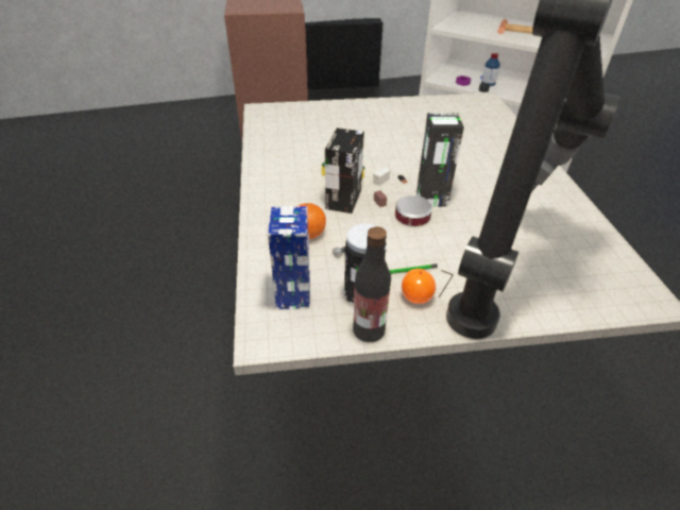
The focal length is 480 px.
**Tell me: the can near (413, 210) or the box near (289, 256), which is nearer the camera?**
box

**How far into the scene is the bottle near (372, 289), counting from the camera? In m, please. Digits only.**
0.76

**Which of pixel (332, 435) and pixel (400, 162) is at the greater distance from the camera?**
pixel (332, 435)

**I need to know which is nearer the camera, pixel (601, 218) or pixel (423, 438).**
pixel (601, 218)

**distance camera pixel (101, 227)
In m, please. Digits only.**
2.32

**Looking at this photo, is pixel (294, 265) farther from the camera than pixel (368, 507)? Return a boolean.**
False

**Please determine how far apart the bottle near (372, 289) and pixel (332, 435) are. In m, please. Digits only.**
0.96

